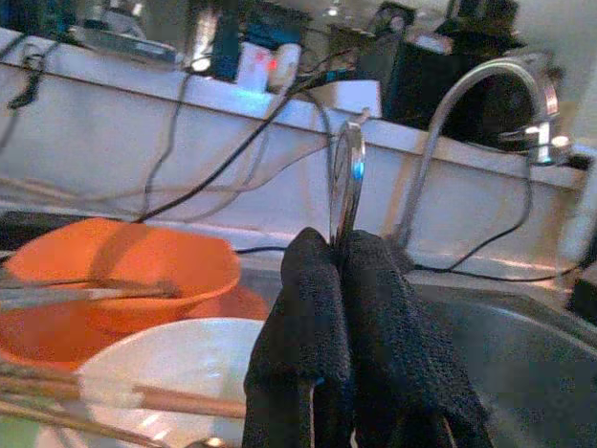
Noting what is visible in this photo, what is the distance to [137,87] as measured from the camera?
0.465 metres

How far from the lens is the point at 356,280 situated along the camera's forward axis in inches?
2.96

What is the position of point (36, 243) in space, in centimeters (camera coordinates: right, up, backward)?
(-22.4, -1.7, -33.1)

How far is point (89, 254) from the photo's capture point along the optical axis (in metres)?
0.390

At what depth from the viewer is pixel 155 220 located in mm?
524

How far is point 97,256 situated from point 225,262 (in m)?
0.131

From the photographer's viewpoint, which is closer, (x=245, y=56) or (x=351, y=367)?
(x=351, y=367)

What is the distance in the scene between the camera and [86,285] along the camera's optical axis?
0.362m

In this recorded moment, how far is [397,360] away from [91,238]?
409 mm

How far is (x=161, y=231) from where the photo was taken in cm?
43.6

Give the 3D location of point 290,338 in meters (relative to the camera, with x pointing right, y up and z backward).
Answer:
(-0.001, -0.018, -0.062)

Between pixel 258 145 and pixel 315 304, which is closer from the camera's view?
pixel 315 304

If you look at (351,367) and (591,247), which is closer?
(351,367)

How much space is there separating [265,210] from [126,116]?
218mm

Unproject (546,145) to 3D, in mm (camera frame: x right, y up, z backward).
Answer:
(250, 80, -385)

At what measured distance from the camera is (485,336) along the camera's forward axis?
23.94 inches

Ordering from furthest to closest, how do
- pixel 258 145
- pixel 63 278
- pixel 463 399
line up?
1. pixel 258 145
2. pixel 63 278
3. pixel 463 399

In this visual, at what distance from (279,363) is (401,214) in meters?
0.589

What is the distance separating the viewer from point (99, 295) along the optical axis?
0.286 m

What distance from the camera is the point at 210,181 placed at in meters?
0.462

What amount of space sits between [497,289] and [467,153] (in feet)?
0.818

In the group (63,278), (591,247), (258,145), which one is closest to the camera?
(63,278)

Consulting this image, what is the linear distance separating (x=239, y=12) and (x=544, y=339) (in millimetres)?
648
